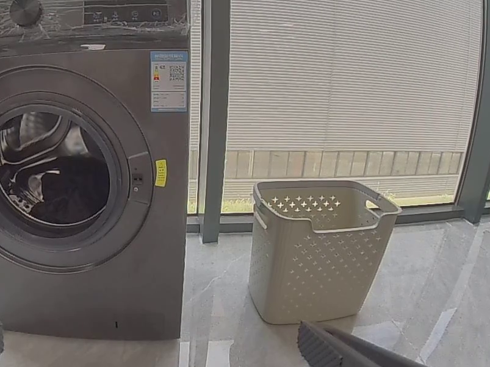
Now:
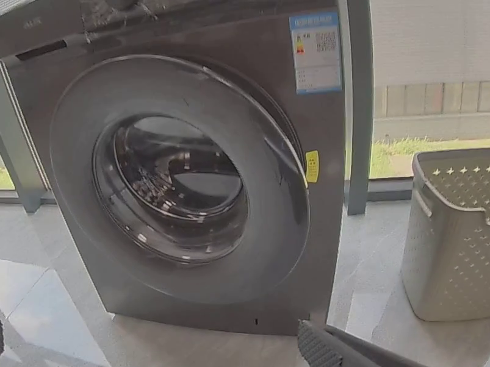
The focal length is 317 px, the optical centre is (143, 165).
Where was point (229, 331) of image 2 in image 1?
[92, 339]
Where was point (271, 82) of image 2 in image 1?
[132, 101]
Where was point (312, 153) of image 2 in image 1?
[161, 162]
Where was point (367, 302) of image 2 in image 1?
[220, 312]
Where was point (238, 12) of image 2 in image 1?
[113, 43]
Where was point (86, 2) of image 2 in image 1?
out of view
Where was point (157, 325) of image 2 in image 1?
[21, 335]
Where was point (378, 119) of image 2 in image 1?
[231, 160]
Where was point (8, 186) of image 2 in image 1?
out of view
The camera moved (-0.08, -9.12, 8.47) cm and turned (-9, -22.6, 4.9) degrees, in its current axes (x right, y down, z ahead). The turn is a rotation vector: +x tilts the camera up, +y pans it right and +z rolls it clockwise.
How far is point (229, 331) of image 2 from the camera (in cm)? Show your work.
Same point in image 1: (92, 339)
Lens distortion: too large to triangulate
Estimated depth ≈ 73.5 cm
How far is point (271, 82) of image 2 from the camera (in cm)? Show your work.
Same point in image 1: (132, 101)
Lens distortion: too large to triangulate
Estimated depth ≈ 42.6 cm
